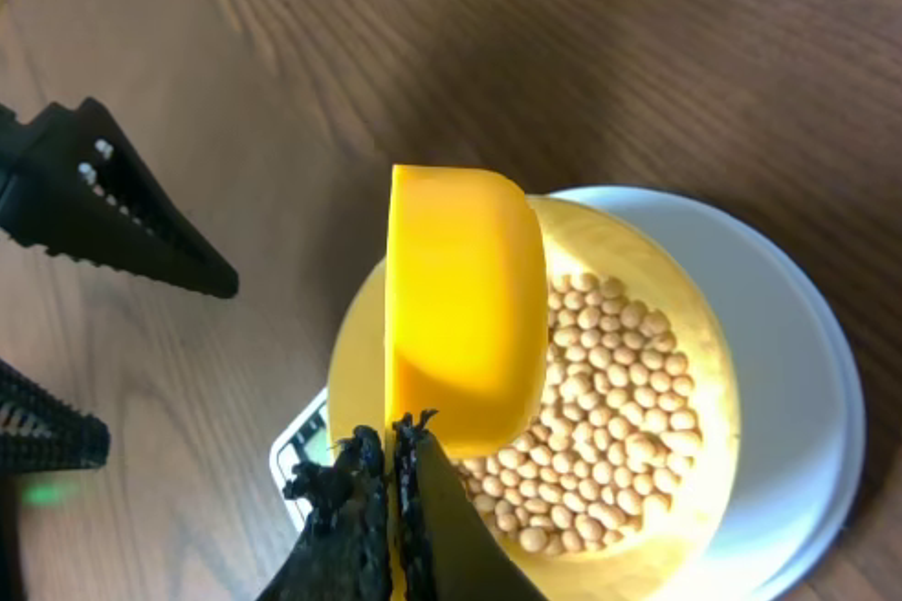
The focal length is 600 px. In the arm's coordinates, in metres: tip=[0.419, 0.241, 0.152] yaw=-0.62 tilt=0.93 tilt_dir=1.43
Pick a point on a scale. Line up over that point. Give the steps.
Scale: pixel (803, 413)
Spot straight below the gripper: (561, 493)
Gap right in the picture ≈ 0.066 m
Gap up in the picture ≈ 0.020 m
Picture right, in the arm's axes = (cos(yaw), sin(yaw)) = (cos(-0.62), sin(-0.62)) = (0.814, -0.581)
Picture up, in the arm's axes = (-sin(yaw), cos(yaw)) = (0.581, 0.814)
Move = gap right × picture right + gap up × picture up = 0.066 × (0.814, -0.581) + 0.020 × (0.581, 0.814) = (0.065, -0.022) m
Target = tip + move = (0.419, 0.241) + (0.065, -0.022) = (0.484, 0.219) m
Length of the move = √(0.065² + (-0.022)²) = 0.069 m
Lined up before moving (within 0.02 m)? 0.069 ≥ 0.02, so no
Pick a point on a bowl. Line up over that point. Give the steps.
Bowl: pixel (594, 244)
Spot straight below the gripper: (561, 493)
Gap right in the picture ≈ 0.023 m
Gap up in the picture ≈ 0.069 m
Picture right, in the arm's axes = (cos(yaw), sin(yaw)) = (cos(-0.62), sin(-0.62)) = (0.814, -0.581)
Picture up, in the arm's axes = (-sin(yaw), cos(yaw)) = (0.581, 0.814)
Move = gap right × picture right + gap up × picture up = 0.023 × (0.814, -0.581) + 0.069 × (0.581, 0.814) = (0.059, 0.043) m
Target = tip + move = (0.419, 0.241) + (0.059, 0.043) = (0.478, 0.284) m
Length of the move = √(0.059² + 0.043²) = 0.073 m
Lined up before moving (within 0.02 m)? 0.073 ≥ 0.02, so no
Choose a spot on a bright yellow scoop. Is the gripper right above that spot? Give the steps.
Bright yellow scoop: pixel (464, 248)
Spot straight below the gripper: (561, 493)
Gap right in the picture ≈ 0.012 m (as if seen from straight overhead; perspective puts the point's pixel left of the landing spot)
Gap up in the picture ≈ 0.044 m
Picture right, in the arm's axes = (cos(yaw), sin(yaw)) = (cos(-0.62), sin(-0.62)) = (0.814, -0.581)
Picture up, in the arm's axes = (-sin(yaw), cos(yaw)) = (0.581, 0.814)
Move = gap right × picture right + gap up × picture up = 0.012 × (0.814, -0.581) + 0.044 × (0.581, 0.814) = (0.035, 0.029) m
Target = tip + move = (0.419, 0.241) + (0.035, 0.029) = (0.454, 0.270) m
Length of the move = √(0.035² + 0.029²) = 0.045 m
Lined up (within 0.02 m)? 0.045 ≥ 0.02, so no
